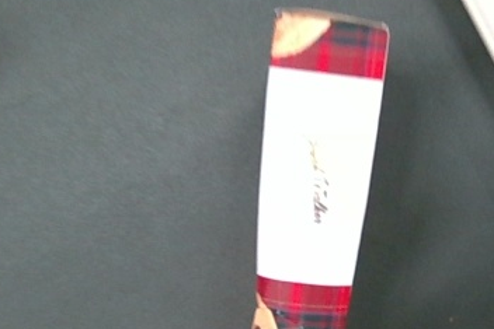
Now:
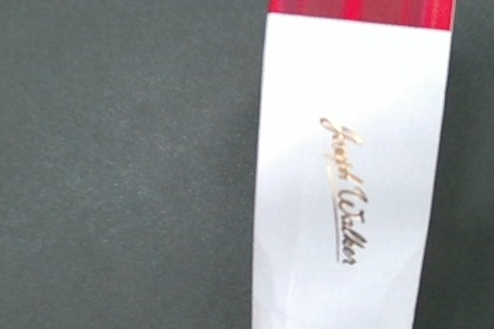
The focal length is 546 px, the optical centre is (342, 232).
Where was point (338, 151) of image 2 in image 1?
[311, 154]
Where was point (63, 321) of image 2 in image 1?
[113, 264]
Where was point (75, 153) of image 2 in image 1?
[123, 140]
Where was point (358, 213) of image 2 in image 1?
[323, 192]
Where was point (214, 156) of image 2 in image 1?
[226, 145]
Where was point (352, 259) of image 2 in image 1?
[319, 220]
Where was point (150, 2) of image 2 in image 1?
[180, 29]
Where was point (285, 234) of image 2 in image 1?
[278, 203]
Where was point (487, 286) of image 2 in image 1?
[425, 244]
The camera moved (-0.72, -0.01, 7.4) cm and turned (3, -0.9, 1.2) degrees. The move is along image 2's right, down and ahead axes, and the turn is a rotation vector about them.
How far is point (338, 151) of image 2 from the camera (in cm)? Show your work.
Same point in image 1: (311, 154)
Lens distortion: small
With the camera's turn undone = (311, 154) rotated by (-3, 0.9, -1.2) degrees = (318, 184)
Shift in y = 184 - 151 = 33 px
Pixels from centre = 184 - 232 = -48 px
Depth = (focal length * move down - pixels from centre * move ahead) / shift = (546 * (-0.01) - (-48) * 7.4) / 33 = (-5.46 - (-355.2)) / 33 = 349.74 / 33 = 10.6 cm
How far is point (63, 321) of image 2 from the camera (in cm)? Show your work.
Same point in image 1: (113, 264)
Lens distortion: small
With the camera's turn undone = (113, 264) rotated by (-3, 0.9, -1.2) degrees = (123, 297)
Shift in x = 123 - 63 = 60 px
Pixels from centre = 123 - 342 = -219 px
Depth = (focal length * move right - pixels from centre * move ahead) / shift = (546 * (-0.72) - (-219) * 7.4) / 60 = (-393.12 - (-1620.6)) / 60 = 1227.48 / 60 = 20.5 cm
